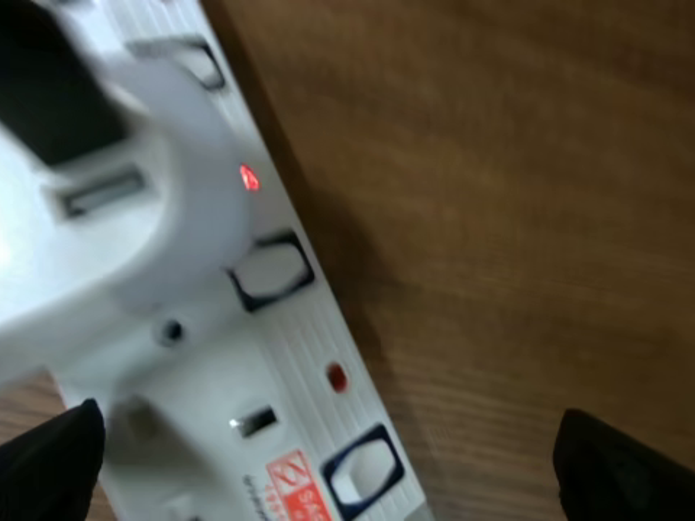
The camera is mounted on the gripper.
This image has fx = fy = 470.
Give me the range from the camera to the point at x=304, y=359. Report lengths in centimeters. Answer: Approximately 11.2 centimeters
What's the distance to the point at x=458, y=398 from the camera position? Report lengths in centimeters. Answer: Approximately 14.4 centimeters
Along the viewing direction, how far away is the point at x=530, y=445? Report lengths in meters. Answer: Approximately 0.148 meters
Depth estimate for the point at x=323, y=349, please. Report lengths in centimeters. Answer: Approximately 11.4 centimeters
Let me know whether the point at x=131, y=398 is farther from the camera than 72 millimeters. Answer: Yes
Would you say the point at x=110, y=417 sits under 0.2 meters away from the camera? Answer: Yes
